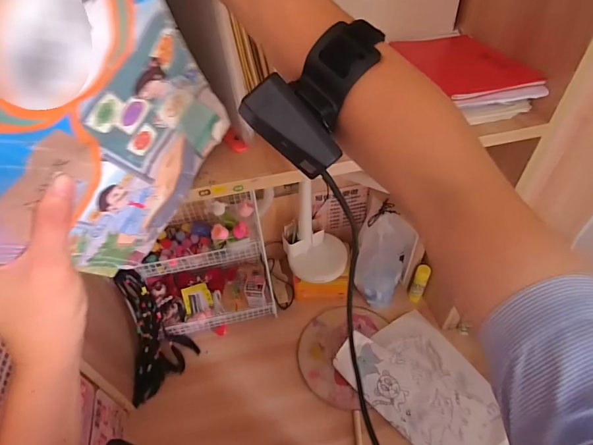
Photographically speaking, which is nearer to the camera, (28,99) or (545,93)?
(28,99)

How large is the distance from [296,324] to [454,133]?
696mm

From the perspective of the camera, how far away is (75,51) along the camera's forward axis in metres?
0.18

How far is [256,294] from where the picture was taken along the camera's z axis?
2.727ft

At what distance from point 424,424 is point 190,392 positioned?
476 mm

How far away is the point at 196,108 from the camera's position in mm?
327

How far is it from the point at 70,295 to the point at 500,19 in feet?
1.92

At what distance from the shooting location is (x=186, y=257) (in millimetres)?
748

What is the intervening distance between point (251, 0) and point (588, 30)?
370 mm

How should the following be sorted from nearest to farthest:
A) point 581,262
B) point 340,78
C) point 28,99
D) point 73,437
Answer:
point 28,99
point 340,78
point 73,437
point 581,262

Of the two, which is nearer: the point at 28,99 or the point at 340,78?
the point at 28,99

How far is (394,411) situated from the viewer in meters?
0.71

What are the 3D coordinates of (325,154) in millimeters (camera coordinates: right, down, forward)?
(19, -44, 239)

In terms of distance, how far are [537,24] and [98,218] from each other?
1.715ft

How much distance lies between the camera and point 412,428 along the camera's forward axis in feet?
2.27

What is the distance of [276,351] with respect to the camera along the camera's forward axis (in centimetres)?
82.3

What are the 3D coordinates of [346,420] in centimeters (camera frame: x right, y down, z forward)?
(9.8, 38.4, 71.2)

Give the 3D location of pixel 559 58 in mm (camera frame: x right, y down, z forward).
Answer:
(303, -190, 424)

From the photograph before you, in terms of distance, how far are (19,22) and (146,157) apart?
156mm

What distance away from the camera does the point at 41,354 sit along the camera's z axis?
24.2cm

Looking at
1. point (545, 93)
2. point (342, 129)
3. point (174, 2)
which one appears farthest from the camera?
point (545, 93)

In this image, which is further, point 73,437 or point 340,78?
point 73,437

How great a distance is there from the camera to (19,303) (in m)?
0.22
